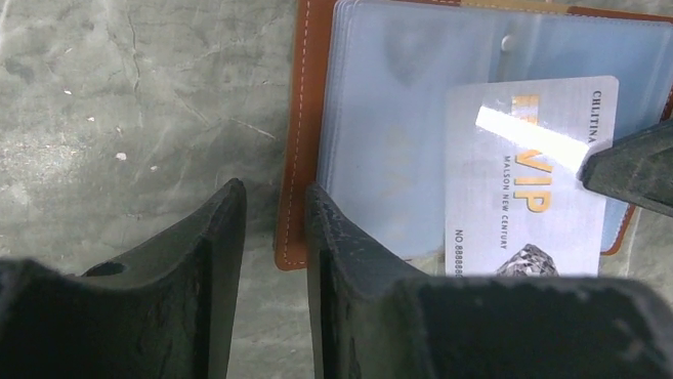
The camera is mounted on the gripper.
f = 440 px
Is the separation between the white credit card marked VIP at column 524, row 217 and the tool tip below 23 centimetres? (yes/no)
yes
